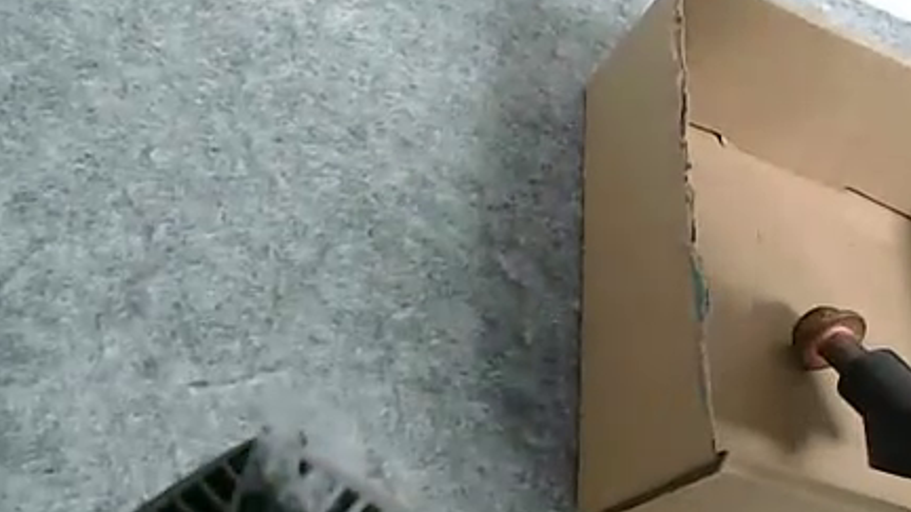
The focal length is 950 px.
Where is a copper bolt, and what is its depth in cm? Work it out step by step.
Position in the image: (827, 333)
Edges: (828, 306), (828, 365)
Size in the image = 365 - 306 = 59 px
Physical size ≈ 1.8 cm
Distance from the camera = focal length · physical size / size in the image = 950 · 1.8 / 59 = 29.0 cm
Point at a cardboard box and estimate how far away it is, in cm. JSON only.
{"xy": [781, 169], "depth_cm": 31.6}
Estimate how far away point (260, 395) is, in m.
0.214
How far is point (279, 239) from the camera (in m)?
0.235
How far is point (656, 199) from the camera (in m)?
0.236
